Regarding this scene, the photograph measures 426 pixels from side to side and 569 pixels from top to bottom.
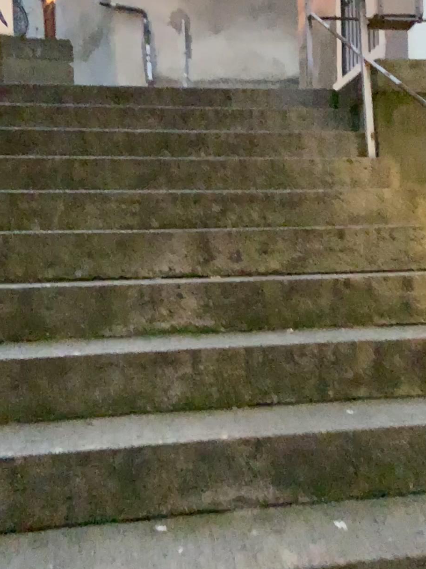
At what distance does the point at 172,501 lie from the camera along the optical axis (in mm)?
1610

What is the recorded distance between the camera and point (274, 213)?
9.46 feet

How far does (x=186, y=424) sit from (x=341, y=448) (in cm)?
36

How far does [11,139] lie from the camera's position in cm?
347

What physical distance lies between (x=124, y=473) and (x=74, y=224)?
4.30 ft

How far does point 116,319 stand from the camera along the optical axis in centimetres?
220

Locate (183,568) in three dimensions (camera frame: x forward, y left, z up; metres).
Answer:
(1.35, 0.05, -0.51)

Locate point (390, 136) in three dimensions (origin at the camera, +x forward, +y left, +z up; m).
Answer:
(3.64, -0.88, 0.73)

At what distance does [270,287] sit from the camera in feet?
7.74

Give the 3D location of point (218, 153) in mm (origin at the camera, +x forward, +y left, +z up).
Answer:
(3377, -26, 590)

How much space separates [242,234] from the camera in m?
2.71

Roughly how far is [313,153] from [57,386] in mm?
1973

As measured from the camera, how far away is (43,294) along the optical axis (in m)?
2.31

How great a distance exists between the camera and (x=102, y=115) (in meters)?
3.88

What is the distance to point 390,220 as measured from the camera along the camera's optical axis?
2835mm

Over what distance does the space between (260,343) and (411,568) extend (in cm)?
77

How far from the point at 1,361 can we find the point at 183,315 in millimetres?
545
